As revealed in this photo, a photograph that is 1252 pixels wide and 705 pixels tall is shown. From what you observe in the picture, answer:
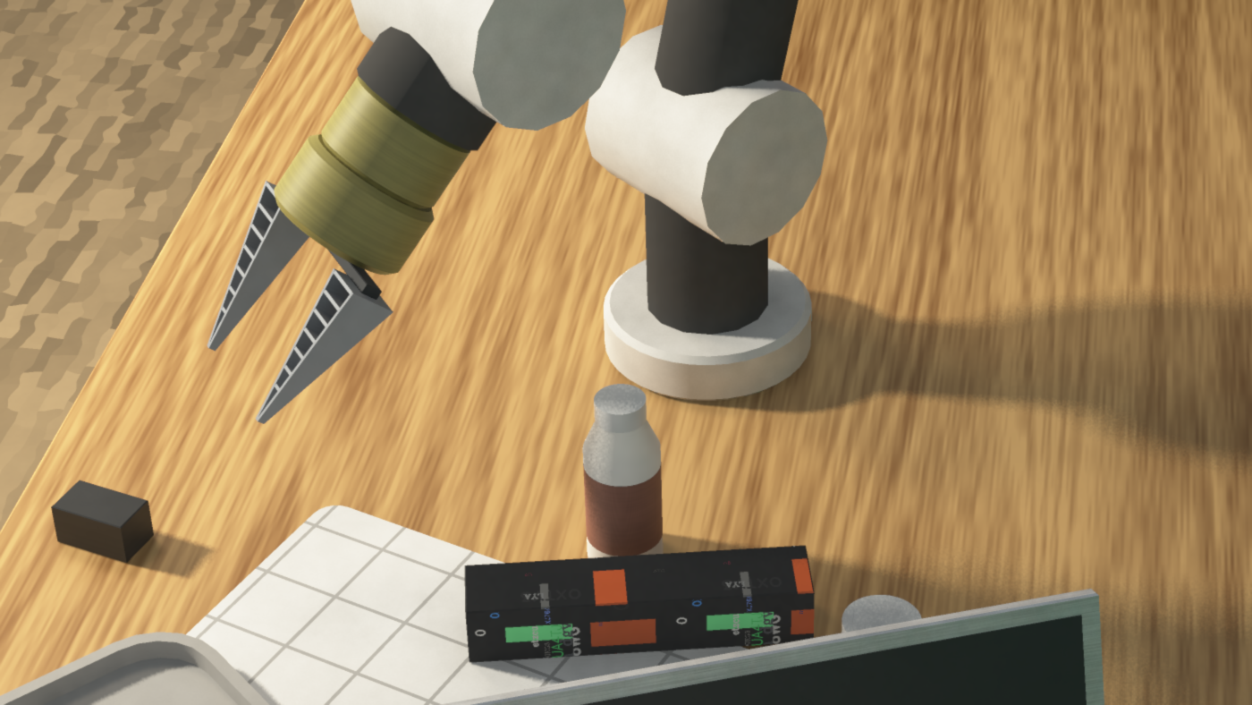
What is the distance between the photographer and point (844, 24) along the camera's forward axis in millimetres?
2130

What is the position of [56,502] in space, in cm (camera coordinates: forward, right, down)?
(160.6, -34.1, 9.0)

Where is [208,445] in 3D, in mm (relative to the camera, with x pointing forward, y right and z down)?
(1696, -264, 59)

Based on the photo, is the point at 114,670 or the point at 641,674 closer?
the point at 641,674

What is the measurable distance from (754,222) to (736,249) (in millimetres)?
33

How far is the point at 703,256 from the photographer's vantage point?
5.532 ft

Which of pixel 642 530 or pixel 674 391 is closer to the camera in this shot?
pixel 642 530

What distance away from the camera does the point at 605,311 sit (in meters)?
1.749

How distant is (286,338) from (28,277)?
5.342ft

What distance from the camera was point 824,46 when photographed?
210.1 centimetres

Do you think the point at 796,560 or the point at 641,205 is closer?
the point at 796,560

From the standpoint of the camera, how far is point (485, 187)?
6.372 ft

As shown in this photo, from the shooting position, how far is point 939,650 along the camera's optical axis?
123.2 cm

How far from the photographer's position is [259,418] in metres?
1.480

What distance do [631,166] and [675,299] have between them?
0.097 metres

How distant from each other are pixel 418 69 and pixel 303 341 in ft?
0.535

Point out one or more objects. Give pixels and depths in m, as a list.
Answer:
- bottle [622,477]: 1.537 m
- block [102,521]: 1.590 m

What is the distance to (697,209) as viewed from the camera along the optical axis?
1.631 meters
